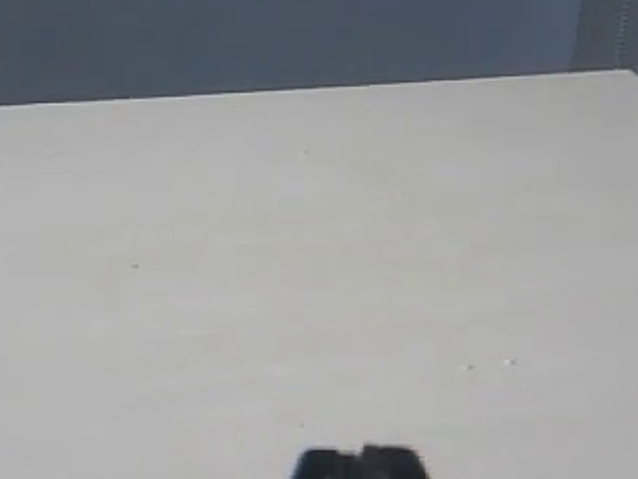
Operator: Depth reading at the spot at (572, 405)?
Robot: 0.415 m.
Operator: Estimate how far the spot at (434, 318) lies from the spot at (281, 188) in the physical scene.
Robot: 0.146 m.
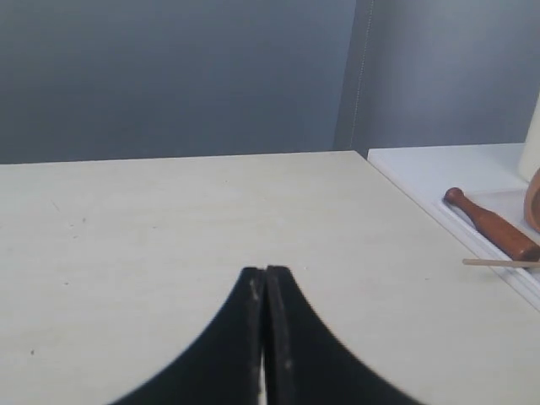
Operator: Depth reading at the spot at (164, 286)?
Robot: 0.410 m.
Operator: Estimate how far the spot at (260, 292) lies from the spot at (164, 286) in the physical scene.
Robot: 0.335 m.
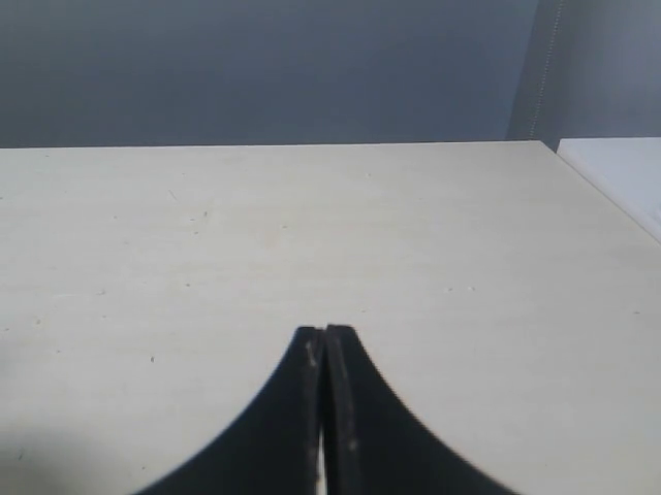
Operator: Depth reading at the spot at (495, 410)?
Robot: 0.328 m.
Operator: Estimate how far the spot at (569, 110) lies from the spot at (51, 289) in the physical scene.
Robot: 0.976 m.
